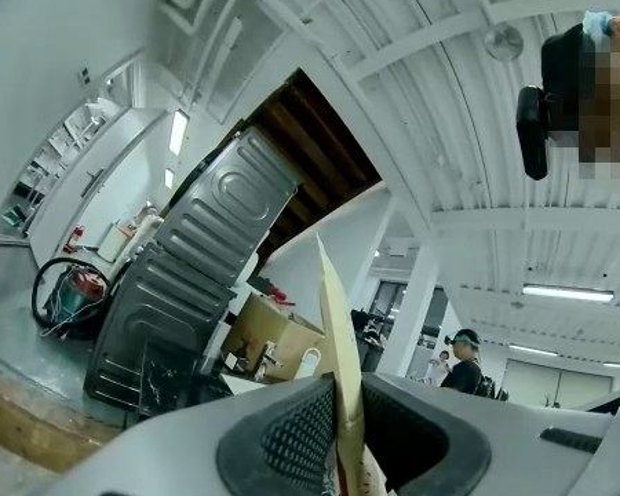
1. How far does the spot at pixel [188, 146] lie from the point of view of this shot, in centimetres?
I'd say 327 cm.
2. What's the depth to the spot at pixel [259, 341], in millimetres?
Around 1081 mm.
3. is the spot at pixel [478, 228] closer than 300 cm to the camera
yes
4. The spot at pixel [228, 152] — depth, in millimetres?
Around 1124 mm.
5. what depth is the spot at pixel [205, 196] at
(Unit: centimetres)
The camera is 106 cm from the spot at pixel [205, 196].
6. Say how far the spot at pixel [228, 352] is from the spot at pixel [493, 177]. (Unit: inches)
They're about 103 in apart.
